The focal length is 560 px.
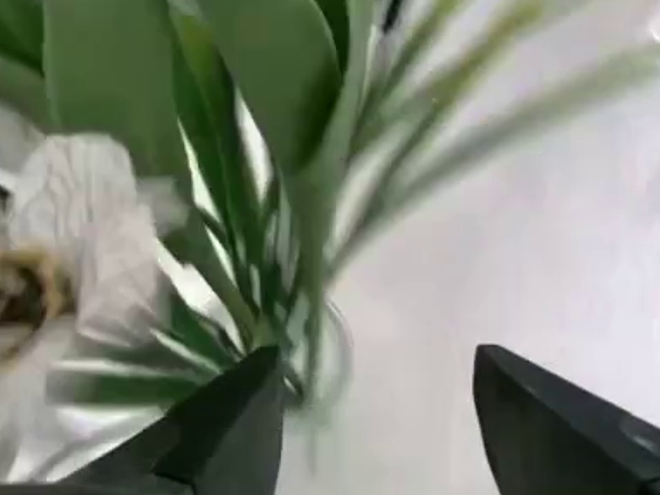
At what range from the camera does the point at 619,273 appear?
371mm

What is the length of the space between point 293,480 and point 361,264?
13.5 cm

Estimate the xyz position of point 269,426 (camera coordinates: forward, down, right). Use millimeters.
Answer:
(89, 29, -10)

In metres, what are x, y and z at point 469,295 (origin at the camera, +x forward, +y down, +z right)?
(0.352, 0.031, 0.088)

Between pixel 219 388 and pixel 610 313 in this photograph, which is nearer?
pixel 219 388

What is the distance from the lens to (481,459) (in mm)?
304

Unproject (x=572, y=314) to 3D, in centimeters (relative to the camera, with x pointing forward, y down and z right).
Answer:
(35.2, 4.3, 15.4)

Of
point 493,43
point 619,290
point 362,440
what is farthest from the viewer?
point 493,43

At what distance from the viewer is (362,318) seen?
0.34m

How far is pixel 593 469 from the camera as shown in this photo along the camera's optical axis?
6.5 cm

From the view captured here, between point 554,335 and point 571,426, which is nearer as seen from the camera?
point 571,426

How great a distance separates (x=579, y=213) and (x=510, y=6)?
0.660 feet

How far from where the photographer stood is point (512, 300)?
0.35 m

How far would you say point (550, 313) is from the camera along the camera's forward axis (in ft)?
1.15

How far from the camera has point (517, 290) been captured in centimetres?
35.7

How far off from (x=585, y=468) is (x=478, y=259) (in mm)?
306

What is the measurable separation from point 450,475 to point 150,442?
267mm

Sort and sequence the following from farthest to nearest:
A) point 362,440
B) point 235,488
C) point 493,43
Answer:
point 493,43 → point 362,440 → point 235,488

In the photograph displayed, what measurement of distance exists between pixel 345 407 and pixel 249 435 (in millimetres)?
243

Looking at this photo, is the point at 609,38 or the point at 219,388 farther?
the point at 609,38

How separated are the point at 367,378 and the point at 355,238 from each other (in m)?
0.09

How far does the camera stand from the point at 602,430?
6.9cm

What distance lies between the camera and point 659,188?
408mm
